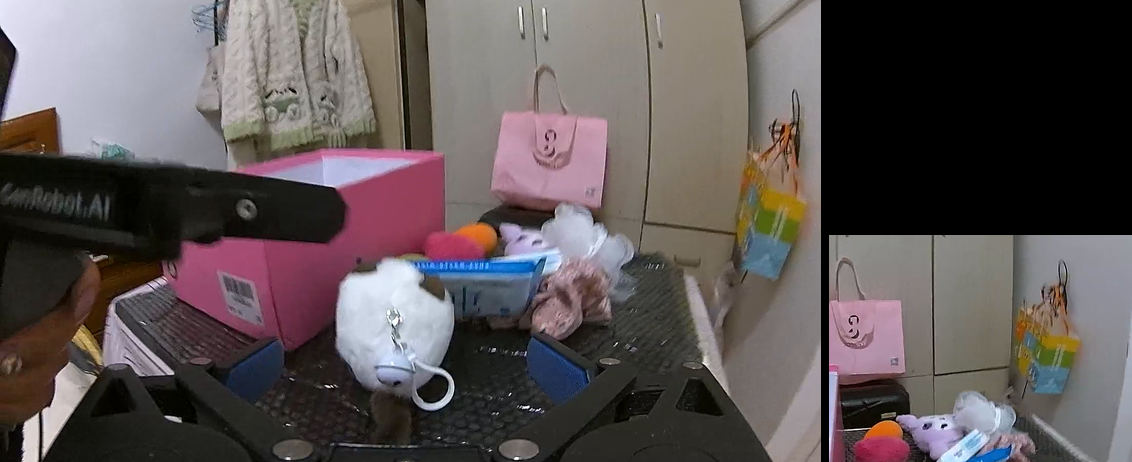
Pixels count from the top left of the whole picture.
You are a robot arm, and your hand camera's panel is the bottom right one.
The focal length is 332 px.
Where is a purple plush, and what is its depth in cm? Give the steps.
Location: (937, 431)
Edge pixels: (914, 440), (947, 414)
Apparent size = √((947 − 914)² + (440 − 414)²) = 42 px
Real size ≈ 5.7 cm
Depth = focal length × real size / apparent size = 332 × 5.7 / 42 = 45.1 cm
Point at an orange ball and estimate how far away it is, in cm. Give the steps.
Location: (884, 431)
Edge pixels: (869, 429), (902, 430)
Apparent size = √((902 − 869)² + (430 − 429)²) = 33 px
Real size ≈ 4.3 cm
Depth = focal length × real size / apparent size = 332 × 4.3 / 33 = 43.3 cm
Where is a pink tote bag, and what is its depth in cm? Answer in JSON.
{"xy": [856, 342], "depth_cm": 102.4}
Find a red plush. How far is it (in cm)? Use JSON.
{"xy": [881, 453], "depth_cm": 36.6}
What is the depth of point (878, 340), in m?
1.04
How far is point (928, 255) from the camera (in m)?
1.14
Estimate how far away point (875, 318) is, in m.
1.05
